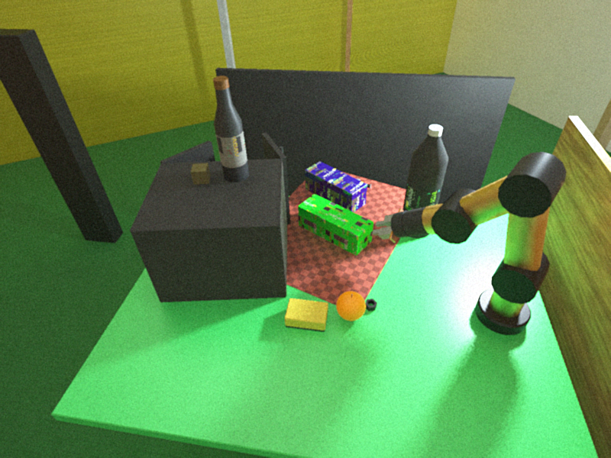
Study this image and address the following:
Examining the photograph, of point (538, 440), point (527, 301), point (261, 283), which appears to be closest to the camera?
point (538, 440)

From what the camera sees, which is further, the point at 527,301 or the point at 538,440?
the point at 527,301

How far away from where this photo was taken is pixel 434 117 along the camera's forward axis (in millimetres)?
1389

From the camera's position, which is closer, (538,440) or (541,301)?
(538,440)

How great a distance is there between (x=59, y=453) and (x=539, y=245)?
157.2cm

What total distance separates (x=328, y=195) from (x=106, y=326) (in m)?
1.178

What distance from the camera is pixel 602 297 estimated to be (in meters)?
0.778

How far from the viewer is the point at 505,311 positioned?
2.757 ft

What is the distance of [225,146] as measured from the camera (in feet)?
2.843

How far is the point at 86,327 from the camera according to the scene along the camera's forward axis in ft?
5.619

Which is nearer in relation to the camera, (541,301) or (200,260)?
(200,260)

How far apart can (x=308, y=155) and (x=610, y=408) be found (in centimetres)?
118.4

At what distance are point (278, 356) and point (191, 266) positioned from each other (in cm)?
27.3

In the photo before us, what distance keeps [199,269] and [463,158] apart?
1.075 metres

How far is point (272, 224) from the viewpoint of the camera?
809mm

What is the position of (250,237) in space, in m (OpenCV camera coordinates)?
(-0.115, 0.018, 0.823)

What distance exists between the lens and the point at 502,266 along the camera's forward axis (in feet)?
2.596

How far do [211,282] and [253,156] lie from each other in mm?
825

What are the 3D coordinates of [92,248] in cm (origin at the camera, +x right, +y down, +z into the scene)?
(-112.5, 10.3, 209.5)

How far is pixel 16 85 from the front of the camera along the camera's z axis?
1577 mm

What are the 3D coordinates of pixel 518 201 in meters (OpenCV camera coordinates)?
(0.366, -0.047, 0.682)

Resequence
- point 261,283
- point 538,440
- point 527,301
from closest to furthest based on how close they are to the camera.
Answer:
1. point 538,440
2. point 527,301
3. point 261,283

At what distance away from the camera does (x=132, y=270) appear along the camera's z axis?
1.965 meters
